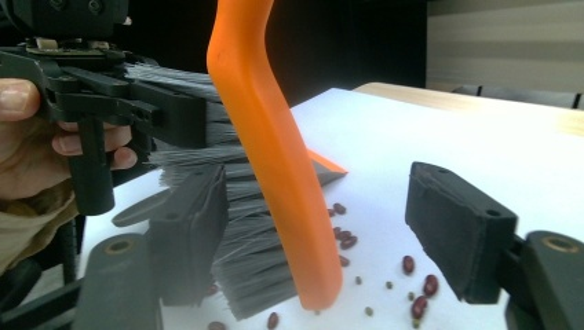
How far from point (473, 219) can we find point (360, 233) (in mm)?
207

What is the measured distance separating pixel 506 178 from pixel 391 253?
5.48 inches

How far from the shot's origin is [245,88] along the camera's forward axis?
0.099 meters

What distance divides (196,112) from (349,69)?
1.038 metres

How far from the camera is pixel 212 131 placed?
130mm

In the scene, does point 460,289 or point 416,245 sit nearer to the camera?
point 460,289

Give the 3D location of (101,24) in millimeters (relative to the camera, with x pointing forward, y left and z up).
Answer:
(177, 114, 84)

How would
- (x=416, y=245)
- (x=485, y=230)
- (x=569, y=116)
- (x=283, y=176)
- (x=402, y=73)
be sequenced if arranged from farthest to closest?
(x=402, y=73)
(x=569, y=116)
(x=416, y=245)
(x=283, y=176)
(x=485, y=230)

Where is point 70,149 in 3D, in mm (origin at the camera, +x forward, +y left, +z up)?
(173, 129, 9)

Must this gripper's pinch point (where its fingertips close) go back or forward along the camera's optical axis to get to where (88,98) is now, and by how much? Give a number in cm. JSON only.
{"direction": "forward", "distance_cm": 1.9}

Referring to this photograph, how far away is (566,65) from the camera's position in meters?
1.093

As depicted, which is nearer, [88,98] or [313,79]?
[88,98]

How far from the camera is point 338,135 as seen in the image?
0.445 metres

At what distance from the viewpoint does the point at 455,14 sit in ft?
4.333

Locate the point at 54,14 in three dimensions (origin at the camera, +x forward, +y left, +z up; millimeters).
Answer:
(158, 126, 80)

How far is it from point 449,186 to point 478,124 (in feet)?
1.145

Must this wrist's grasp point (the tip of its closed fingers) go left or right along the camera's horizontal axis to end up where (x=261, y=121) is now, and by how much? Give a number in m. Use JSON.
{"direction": "left", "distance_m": 0.019}

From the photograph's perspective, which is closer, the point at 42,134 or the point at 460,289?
the point at 460,289

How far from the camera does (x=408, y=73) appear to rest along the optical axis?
4.055 ft

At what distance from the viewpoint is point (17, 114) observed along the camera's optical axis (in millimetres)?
135

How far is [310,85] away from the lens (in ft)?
3.371

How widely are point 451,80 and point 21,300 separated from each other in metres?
1.676

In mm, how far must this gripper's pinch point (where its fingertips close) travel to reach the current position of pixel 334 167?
258

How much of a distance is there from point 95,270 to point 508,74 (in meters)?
1.585

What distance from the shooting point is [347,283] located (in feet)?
0.746

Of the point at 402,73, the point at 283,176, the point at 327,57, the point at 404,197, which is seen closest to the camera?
the point at 283,176

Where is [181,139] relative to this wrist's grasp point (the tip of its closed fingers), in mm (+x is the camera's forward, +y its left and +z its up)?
(13, 55, 17)
